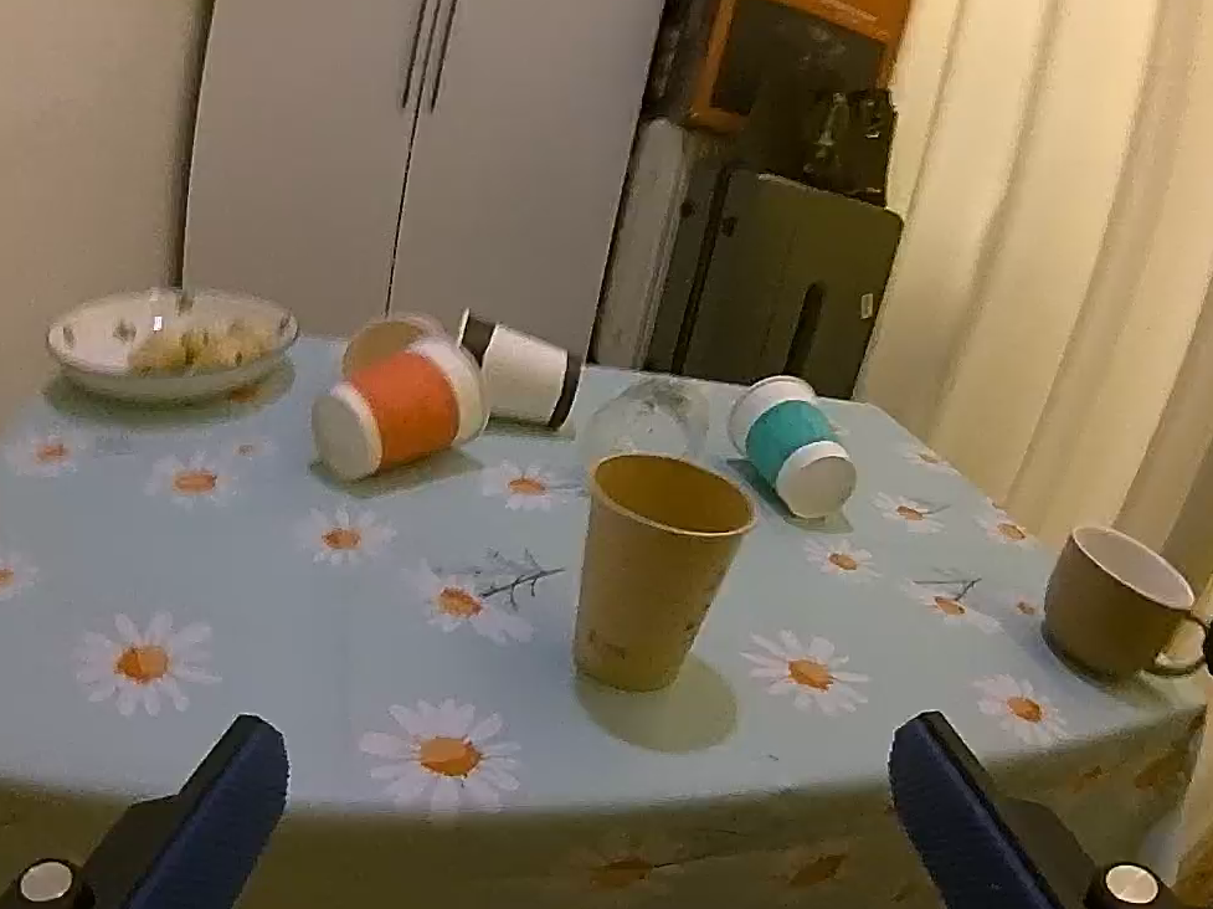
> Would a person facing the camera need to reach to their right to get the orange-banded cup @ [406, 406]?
yes
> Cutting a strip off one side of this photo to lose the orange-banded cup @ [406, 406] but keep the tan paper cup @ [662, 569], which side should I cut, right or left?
left
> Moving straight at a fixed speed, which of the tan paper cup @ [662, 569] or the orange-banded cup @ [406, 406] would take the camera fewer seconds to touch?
the tan paper cup
